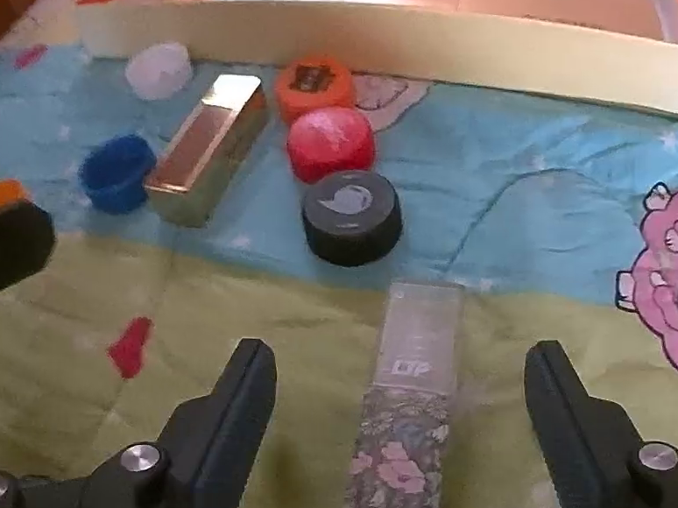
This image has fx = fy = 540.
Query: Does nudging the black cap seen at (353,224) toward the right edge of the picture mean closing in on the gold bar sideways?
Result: No.
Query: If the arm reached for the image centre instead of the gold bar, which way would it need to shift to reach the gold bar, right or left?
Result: Left.
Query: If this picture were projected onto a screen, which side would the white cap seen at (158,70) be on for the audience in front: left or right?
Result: Left.
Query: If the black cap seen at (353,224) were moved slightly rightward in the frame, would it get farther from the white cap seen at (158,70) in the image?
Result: Yes.
